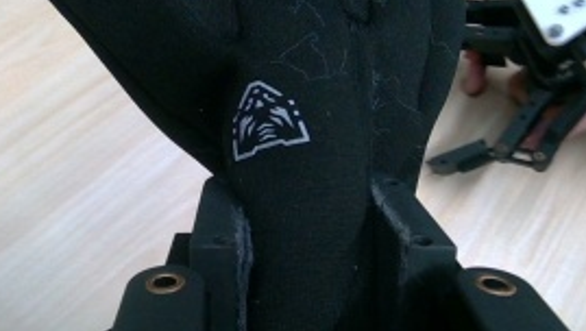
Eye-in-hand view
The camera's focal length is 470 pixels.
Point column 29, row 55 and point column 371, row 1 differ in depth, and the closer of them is point column 371, row 1.
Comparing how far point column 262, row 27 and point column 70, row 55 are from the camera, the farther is point column 70, row 55.
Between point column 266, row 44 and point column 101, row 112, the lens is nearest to point column 266, row 44.
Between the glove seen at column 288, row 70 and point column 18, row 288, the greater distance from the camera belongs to point column 18, row 288.
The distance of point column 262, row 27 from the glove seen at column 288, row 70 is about 0.5 inches.
